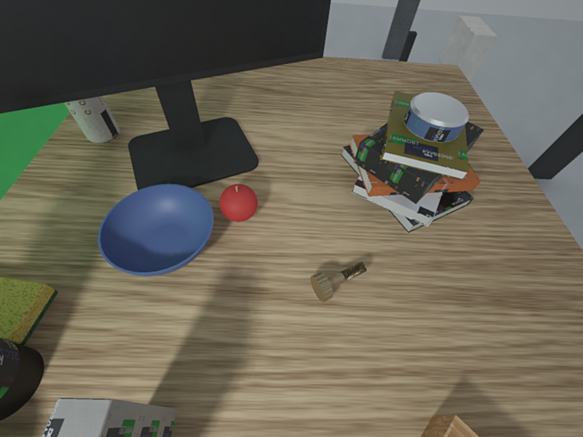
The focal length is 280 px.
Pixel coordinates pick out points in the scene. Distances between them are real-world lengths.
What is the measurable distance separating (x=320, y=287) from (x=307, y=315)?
0.147 ft

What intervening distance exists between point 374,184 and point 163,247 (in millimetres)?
340

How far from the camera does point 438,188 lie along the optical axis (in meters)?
0.468

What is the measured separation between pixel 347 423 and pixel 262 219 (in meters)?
0.298

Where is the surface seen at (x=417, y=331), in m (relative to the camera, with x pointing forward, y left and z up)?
(0.382, -0.169, -0.151)

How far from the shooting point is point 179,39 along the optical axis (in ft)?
1.296

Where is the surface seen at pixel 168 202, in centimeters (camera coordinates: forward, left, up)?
(45.9, 19.8, 2.5)

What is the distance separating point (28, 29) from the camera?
1.060 ft

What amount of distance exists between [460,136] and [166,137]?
1.725 feet

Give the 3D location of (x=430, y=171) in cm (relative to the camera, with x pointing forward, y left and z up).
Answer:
(40.8, -19.9, 6.7)

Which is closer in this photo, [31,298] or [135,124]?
[31,298]

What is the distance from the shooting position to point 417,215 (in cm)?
45.6

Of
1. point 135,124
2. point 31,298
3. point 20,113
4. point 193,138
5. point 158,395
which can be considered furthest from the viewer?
point 20,113

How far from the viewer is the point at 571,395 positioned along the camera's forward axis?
0.348 m

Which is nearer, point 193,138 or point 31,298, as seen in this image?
point 31,298

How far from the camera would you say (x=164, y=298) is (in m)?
0.388

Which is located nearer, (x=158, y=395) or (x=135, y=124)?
(x=158, y=395)

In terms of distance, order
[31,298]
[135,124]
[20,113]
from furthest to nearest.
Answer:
[20,113] → [135,124] → [31,298]

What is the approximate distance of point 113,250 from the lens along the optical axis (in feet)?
1.298

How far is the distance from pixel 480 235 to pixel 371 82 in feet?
1.606

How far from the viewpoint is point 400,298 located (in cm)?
40.8

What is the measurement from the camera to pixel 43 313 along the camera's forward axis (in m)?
0.365

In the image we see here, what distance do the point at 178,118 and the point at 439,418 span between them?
559 millimetres
